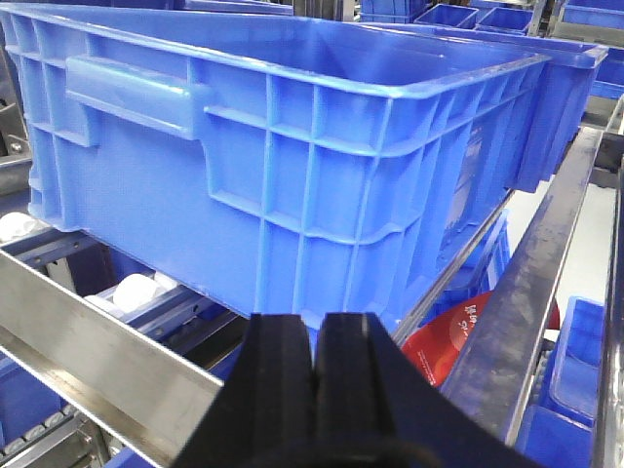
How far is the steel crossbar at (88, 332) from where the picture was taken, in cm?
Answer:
approx. 28.4 cm
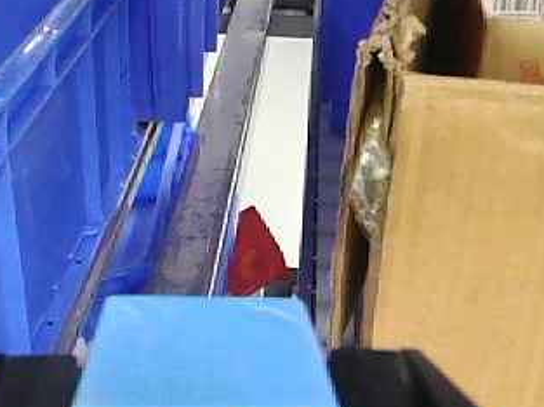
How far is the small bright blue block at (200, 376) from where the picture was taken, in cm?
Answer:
approx. 9.7 cm
